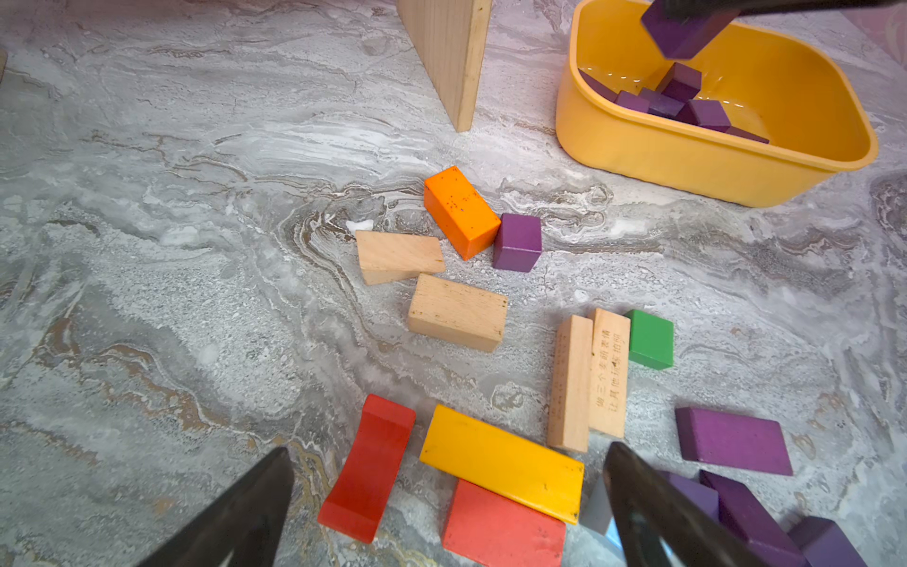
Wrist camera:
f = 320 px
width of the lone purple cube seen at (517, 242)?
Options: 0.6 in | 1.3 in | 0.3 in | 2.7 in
1.3 in
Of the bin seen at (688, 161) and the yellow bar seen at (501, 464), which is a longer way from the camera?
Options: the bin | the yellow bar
the bin
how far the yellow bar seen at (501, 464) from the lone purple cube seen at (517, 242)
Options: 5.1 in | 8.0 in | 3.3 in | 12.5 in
5.1 in
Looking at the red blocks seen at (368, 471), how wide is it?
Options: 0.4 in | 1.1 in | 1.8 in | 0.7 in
1.1 in
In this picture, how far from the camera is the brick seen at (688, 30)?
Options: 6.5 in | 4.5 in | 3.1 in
6.5 in
